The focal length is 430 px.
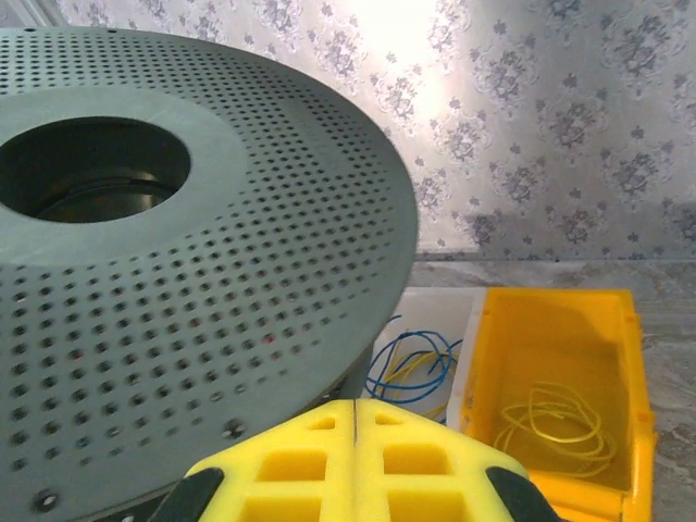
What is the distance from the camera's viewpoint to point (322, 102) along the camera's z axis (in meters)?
0.17

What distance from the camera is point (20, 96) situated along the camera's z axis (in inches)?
5.48

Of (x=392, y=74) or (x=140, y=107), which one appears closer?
(x=140, y=107)

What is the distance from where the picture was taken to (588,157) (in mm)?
455

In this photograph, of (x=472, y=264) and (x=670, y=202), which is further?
(x=472, y=264)

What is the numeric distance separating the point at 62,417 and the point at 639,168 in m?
0.53

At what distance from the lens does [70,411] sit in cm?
7.9

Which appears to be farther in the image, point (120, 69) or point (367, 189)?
point (120, 69)

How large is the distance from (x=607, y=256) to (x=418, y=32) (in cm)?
34.8

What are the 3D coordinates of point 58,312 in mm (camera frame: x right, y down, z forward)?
(-63, 11, 91)

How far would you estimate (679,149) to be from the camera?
417 mm

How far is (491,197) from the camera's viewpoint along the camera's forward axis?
53.3 centimetres

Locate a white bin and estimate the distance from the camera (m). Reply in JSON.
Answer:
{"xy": [440, 310], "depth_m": 0.441}

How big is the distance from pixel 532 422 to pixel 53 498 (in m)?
0.35

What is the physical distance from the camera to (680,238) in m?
0.47

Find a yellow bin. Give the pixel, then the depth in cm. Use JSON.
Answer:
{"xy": [555, 299], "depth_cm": 38.5}

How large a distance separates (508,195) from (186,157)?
1.510 ft

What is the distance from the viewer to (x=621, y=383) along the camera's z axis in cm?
35.5

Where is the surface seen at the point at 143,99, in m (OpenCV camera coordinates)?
(-0.073, -0.057, 0.149)
